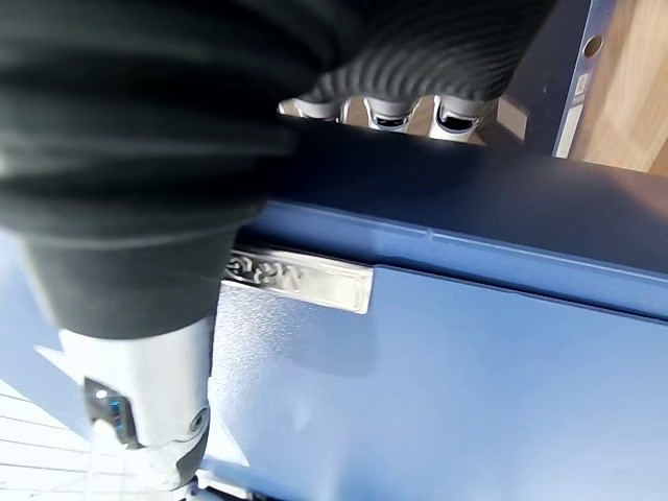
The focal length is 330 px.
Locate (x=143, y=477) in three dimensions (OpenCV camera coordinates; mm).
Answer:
(-72, 88, 135)

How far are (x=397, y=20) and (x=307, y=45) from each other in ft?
0.06

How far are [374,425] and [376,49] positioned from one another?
0.15 meters

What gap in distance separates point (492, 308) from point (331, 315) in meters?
0.05

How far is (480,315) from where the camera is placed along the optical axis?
0.10m

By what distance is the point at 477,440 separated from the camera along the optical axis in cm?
14.2

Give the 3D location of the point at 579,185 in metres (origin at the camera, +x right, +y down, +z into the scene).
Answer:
(0.074, -0.023, 0.092)

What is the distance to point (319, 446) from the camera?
0.695 ft

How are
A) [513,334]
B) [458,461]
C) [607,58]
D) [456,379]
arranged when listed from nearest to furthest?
[513,334] < [456,379] < [458,461] < [607,58]

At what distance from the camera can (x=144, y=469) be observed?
0.14m

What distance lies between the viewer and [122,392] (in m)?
0.10

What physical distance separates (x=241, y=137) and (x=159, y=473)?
139 millimetres

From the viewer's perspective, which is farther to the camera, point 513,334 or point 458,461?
point 458,461

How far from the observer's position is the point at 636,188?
9.6 cm

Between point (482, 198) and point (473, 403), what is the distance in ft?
0.26

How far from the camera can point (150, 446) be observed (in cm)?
13.2

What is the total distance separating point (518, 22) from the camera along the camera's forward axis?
0.07 m

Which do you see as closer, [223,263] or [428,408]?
[223,263]

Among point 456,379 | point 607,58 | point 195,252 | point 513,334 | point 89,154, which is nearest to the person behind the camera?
point 89,154

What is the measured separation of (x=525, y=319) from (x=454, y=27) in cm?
7.7

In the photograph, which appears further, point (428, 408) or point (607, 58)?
point (607, 58)

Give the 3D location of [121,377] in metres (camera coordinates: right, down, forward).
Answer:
(-0.056, 0.031, 0.093)

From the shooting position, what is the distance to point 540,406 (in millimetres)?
117
